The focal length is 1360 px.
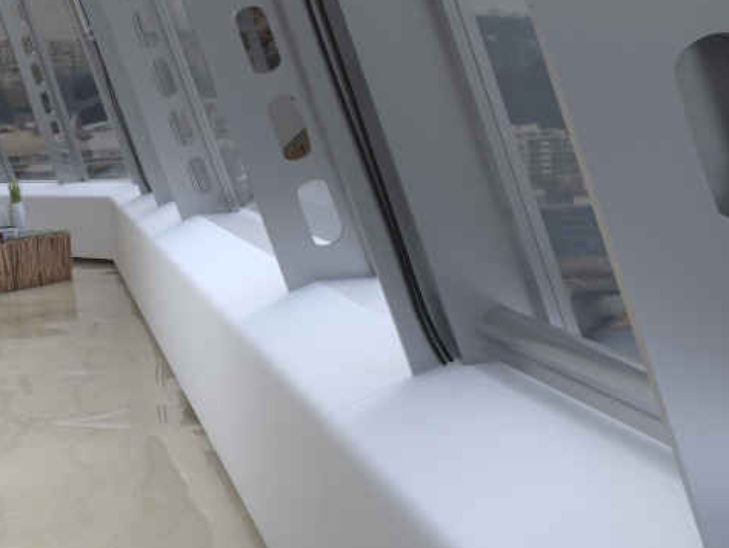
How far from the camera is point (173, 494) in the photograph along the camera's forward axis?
15.4ft

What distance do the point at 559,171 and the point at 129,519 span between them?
240cm

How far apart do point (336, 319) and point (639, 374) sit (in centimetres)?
169

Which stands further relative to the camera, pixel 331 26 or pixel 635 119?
pixel 331 26

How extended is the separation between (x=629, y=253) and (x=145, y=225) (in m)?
6.99

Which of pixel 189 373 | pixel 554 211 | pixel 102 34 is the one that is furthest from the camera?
pixel 102 34

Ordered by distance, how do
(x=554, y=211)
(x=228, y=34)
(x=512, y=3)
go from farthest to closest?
(x=228, y=34)
(x=554, y=211)
(x=512, y=3)

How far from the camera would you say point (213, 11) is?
4.29 m

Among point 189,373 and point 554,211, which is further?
point 189,373

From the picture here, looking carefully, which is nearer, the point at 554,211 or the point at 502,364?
the point at 554,211

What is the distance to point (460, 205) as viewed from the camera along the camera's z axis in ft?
9.38

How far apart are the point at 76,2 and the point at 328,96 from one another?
8.02 meters

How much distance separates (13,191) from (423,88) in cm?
905

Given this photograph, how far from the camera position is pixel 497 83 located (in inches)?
106

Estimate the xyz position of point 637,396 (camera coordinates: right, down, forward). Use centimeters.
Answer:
(43, 19, 217)

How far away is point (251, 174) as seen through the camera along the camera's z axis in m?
4.37

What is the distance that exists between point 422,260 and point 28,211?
10900 mm

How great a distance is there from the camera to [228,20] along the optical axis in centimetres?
430

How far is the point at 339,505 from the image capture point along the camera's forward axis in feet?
9.23

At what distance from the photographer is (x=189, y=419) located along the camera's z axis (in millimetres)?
5857

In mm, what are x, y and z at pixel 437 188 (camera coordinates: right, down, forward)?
(151, -178, 2842)

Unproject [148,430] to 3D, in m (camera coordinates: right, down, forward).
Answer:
(-0.91, 0.65, 5.69)

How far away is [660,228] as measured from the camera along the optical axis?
1588 millimetres
